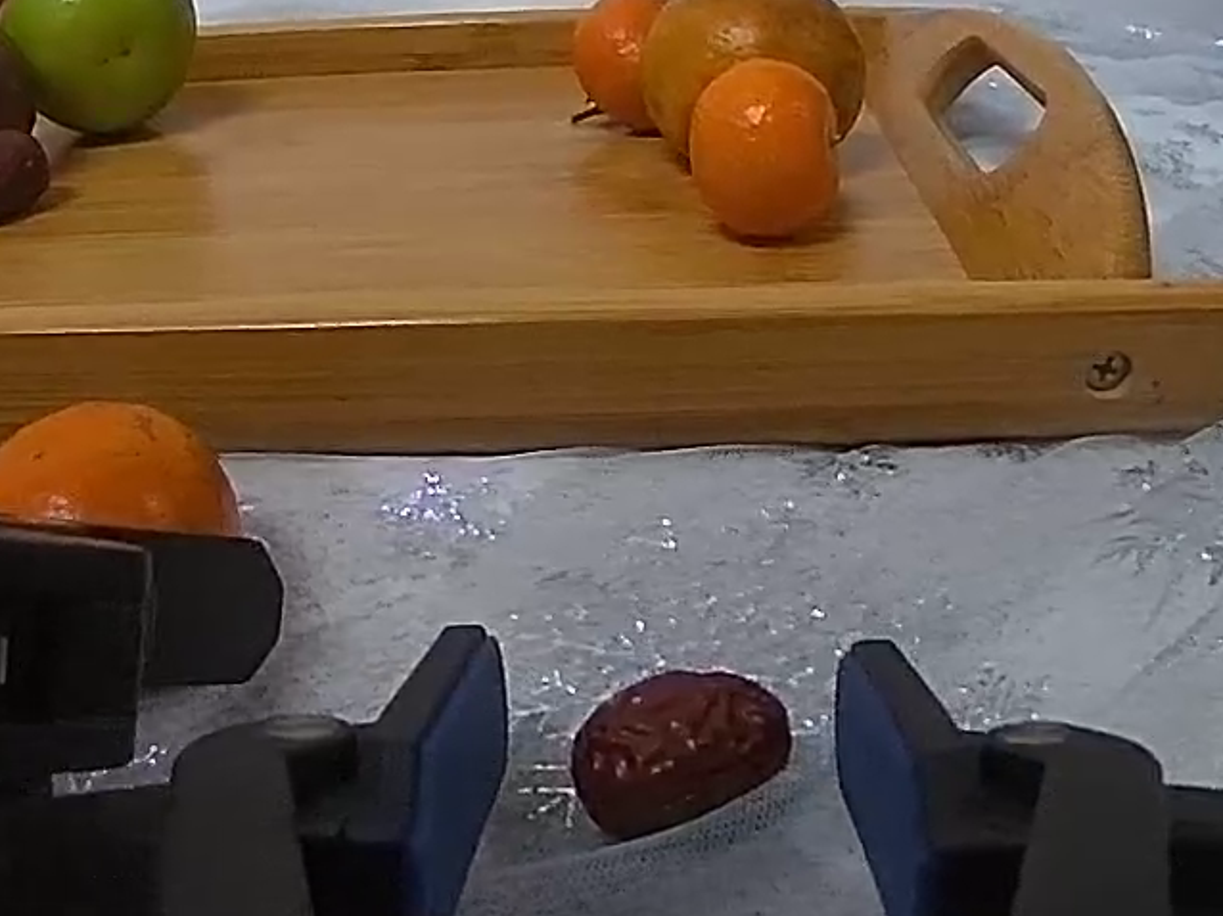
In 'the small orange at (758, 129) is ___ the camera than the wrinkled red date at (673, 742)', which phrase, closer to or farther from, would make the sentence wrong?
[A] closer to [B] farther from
A
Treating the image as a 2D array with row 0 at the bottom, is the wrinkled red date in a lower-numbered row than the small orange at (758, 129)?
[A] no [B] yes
B
